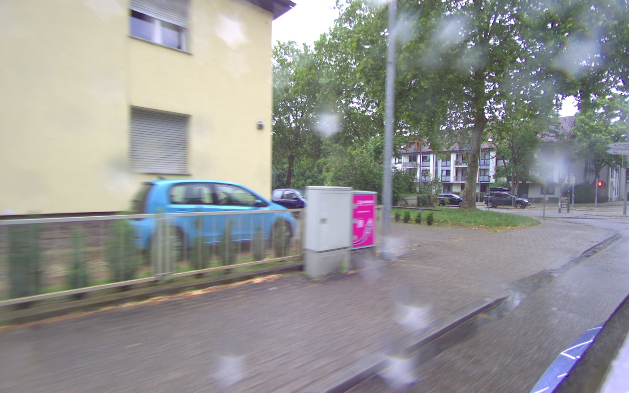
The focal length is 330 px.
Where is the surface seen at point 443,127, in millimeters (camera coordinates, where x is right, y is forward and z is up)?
(9860, 24085, 4645)

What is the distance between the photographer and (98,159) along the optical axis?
7081 mm

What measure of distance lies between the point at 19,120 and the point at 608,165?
225 ft

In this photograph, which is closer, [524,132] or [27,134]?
[27,134]

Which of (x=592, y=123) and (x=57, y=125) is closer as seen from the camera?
(x=57, y=125)

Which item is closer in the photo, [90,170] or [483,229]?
[90,170]

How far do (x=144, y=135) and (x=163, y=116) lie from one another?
0.69 metres

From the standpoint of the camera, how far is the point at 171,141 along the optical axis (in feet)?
27.5

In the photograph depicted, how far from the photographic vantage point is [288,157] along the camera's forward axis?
42.9 m

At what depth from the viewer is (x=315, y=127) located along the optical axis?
35.0 meters

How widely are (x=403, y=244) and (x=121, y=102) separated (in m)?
7.25

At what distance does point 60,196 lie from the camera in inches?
261

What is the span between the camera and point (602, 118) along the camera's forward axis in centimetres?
4605

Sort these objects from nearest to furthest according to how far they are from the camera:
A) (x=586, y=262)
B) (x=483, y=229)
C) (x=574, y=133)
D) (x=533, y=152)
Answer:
1. (x=586, y=262)
2. (x=483, y=229)
3. (x=533, y=152)
4. (x=574, y=133)

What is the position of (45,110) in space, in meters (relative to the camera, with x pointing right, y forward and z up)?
(-5.24, 6.43, 1.57)

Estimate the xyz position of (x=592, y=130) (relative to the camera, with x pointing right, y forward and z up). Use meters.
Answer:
(36.88, 42.45, 7.83)

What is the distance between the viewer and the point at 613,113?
46519mm

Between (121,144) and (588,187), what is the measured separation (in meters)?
57.6

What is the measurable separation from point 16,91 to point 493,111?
23.1 meters

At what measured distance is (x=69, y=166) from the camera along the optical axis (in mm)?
6744

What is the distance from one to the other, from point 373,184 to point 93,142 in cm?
1545

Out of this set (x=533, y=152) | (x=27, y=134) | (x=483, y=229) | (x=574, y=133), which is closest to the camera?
(x=27, y=134)

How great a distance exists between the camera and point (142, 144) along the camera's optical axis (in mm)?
7897
